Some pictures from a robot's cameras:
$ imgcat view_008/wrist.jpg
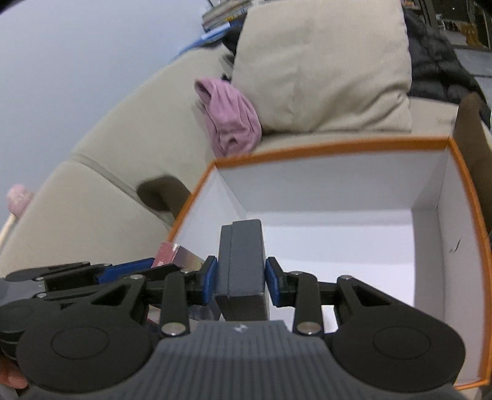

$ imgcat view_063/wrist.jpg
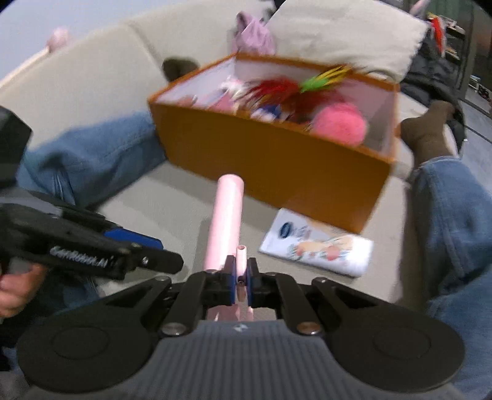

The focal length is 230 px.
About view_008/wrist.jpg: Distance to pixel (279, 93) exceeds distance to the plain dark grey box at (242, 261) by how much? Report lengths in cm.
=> Depth difference is 29.4 cm.
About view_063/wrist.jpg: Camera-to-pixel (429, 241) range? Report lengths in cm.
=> That's 18.4 cm.
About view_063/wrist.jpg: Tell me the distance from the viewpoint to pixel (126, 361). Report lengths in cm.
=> 4.0 cm or so.
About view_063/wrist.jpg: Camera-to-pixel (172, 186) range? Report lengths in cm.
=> About 32.8 cm.
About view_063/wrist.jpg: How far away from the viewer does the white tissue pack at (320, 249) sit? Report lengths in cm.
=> Around 21.8 cm.
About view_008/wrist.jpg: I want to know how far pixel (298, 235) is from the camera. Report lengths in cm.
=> That's 30.7 cm.
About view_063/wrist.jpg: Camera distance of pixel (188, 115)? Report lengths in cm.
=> 24.1 cm or so.
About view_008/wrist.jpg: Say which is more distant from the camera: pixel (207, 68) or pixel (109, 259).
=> Pixel (207, 68) lies farther out.
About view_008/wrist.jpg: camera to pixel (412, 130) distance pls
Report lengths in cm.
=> Maybe 30.7 cm.
